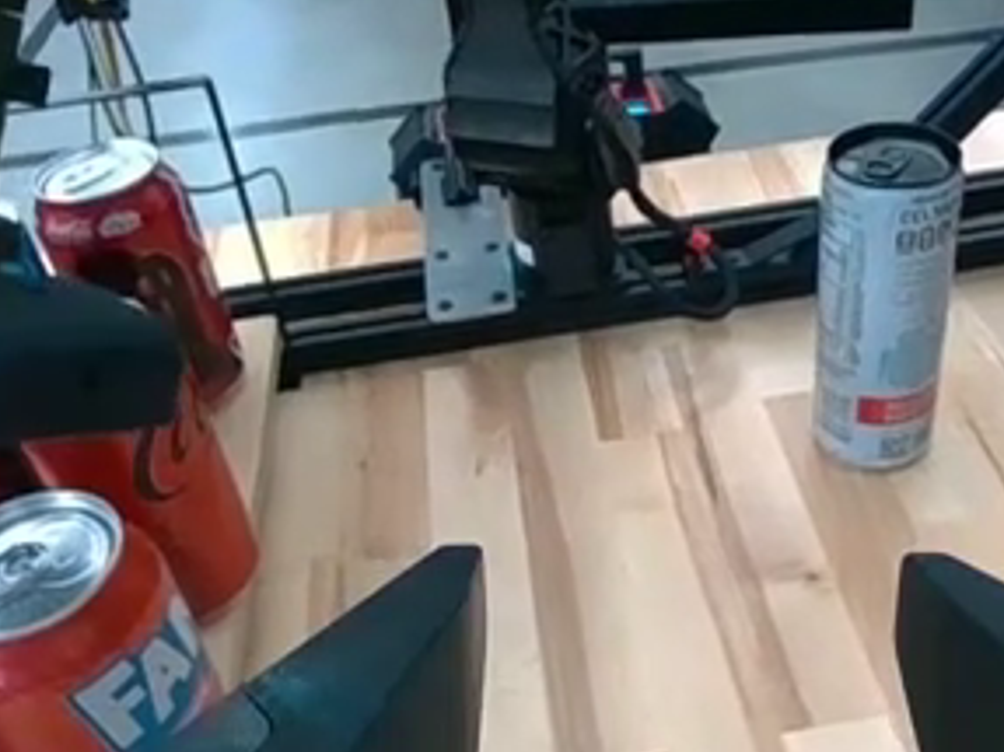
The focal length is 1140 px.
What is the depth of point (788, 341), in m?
0.628
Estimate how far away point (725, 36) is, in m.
0.890
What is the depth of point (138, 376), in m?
0.258
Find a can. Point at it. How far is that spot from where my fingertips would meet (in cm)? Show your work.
Where the fingertips would meet: at (696, 597), depth ~ 11.0 cm
Can: at (897, 162), depth ~ 46.3 cm
Forward = object depth - fingertip depth = 46.3 - 11.0 = 35.3 cm
Right of the fingertips ~ 11.5 cm
Down from the fingertips ~ -11.6 cm
Total distance = sqrt(forward**2 + right**2 + down**2) = sqrt(35.3**2 + 11.5**2 + (-11.6)**2) = 38.9 cm
